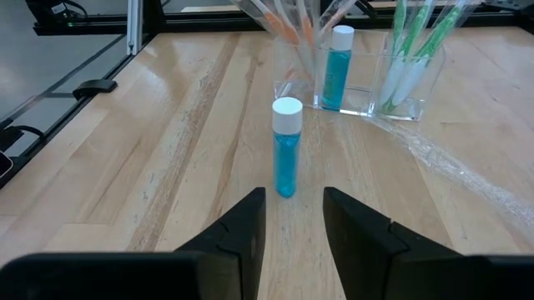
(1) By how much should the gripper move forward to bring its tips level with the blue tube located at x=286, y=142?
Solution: 9.5 centimetres
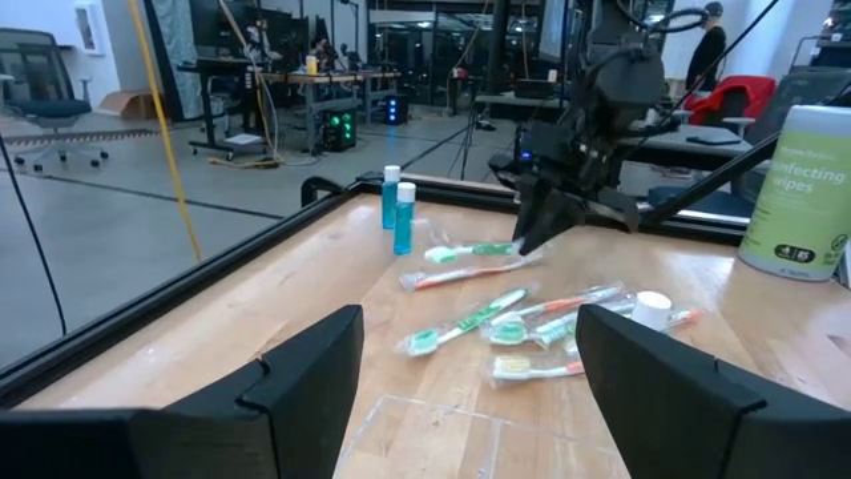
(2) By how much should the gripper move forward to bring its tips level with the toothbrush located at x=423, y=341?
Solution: 24.4 centimetres
